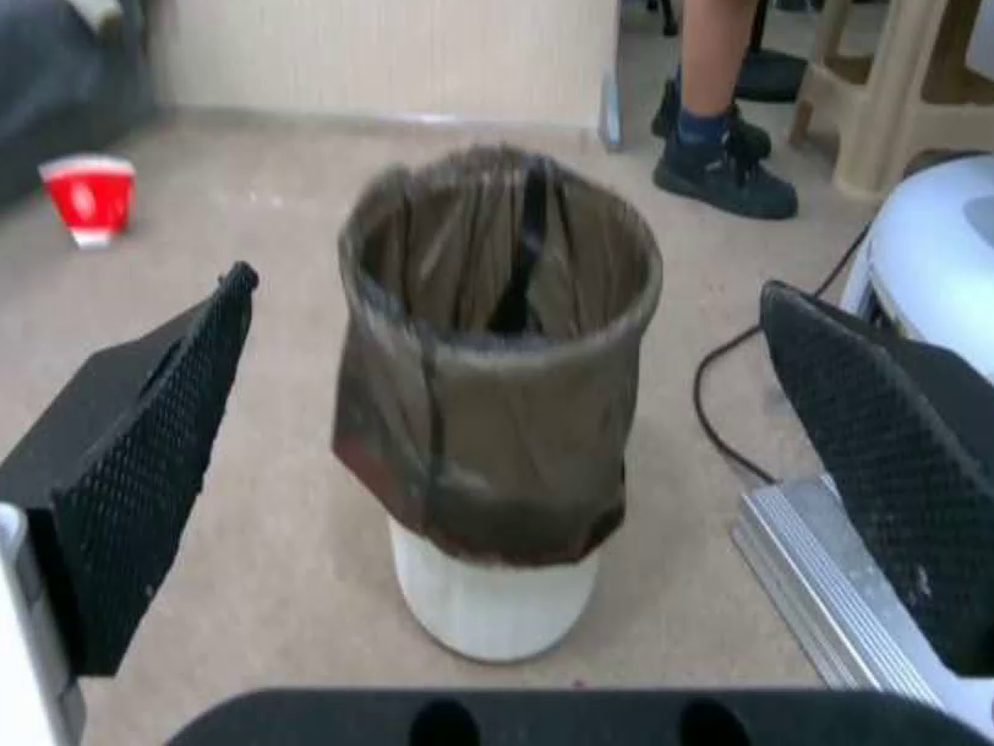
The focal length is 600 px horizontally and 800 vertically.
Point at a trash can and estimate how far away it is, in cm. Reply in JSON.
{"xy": [501, 277], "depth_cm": 59.9}
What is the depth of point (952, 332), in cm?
51.7
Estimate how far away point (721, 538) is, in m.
0.594
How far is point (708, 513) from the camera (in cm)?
61.9
